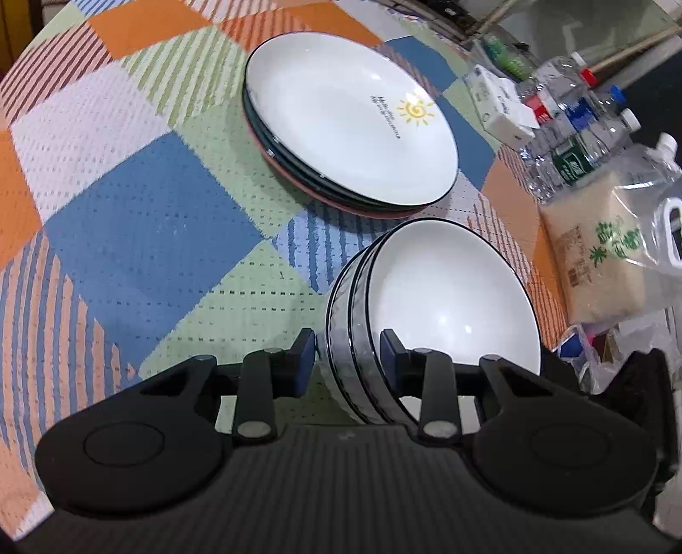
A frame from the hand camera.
Of the bowls at (x=426, y=307) and the plates at (x=350, y=119), the camera is farther from the plates.
The distance from the bowls at (x=426, y=307) to the plates at (x=350, y=119) is 17.9 cm.
Between the counter at (x=141, y=205) and pixel (x=615, y=312), the nearer to the camera turns out to be the counter at (x=141, y=205).
The z-distance from the camera to pixel (x=405, y=107) is 30.0 cm.
Comparing pixel (x=255, y=24) and pixel (x=578, y=220), the smaller distance from the camera belongs to pixel (x=255, y=24).
The estimated distance from the counter at (x=141, y=205) to pixel (x=615, y=312) is 53.6 cm.
Pixel (x=296, y=143) is at a depth of 22.4 cm.
As far as I can tell, pixel (x=596, y=264) is 32.2 cm from the camera.
